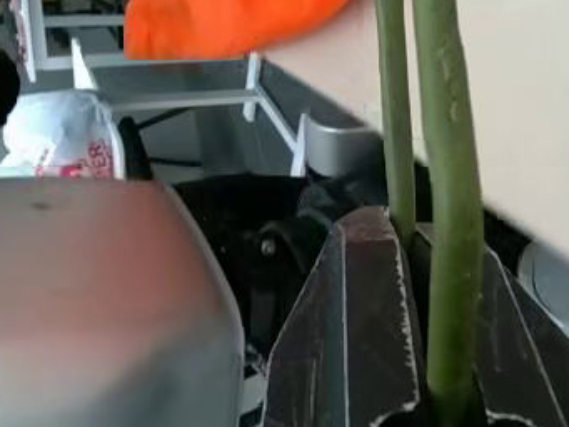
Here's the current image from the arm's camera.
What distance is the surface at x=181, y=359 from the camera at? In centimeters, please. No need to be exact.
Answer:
Close to 26 centimeters.
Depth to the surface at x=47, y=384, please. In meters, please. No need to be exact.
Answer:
It's roughly 0.24 meters from the lens.
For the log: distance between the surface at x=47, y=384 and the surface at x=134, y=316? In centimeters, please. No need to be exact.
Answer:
I'd say 4 centimeters.
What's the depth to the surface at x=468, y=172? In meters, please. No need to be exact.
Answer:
Roughly 0.06 meters.
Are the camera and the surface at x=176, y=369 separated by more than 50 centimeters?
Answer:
Nope
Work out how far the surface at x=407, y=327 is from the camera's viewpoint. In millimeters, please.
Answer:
That's 65 millimeters.
